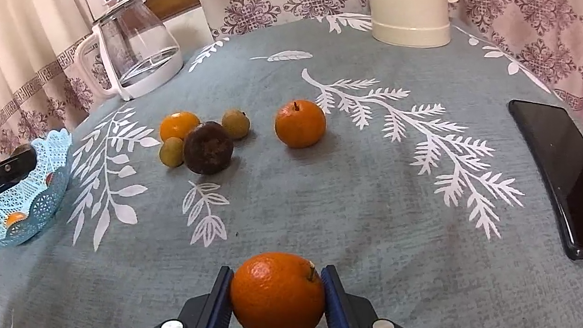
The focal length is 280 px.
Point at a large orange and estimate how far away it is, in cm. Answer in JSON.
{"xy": [276, 291], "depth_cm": 9.4}
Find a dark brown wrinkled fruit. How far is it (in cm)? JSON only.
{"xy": [207, 145], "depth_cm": 21.8}
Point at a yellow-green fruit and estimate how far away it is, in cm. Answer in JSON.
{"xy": [235, 120], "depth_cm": 24.6}
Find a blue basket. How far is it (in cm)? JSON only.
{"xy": [40, 203], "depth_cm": 23.1}
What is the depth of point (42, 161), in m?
0.332
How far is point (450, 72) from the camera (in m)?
0.247
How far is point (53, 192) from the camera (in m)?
0.246
